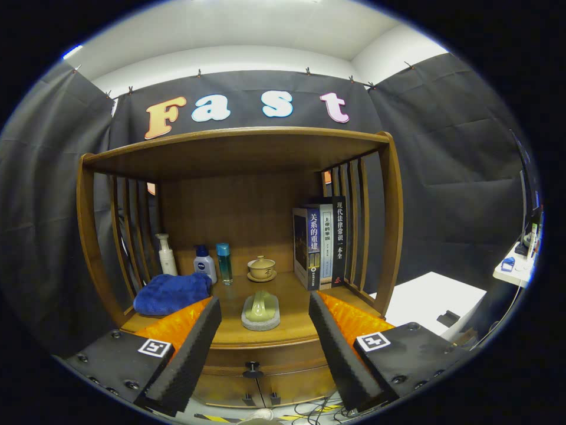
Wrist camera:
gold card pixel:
no gold card in this image
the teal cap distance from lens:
50.1 centimeters
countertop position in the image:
(292, 312)
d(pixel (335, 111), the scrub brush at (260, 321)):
131.7 centimeters
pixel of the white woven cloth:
no white woven cloth in view
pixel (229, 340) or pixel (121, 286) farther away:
pixel (121, 286)
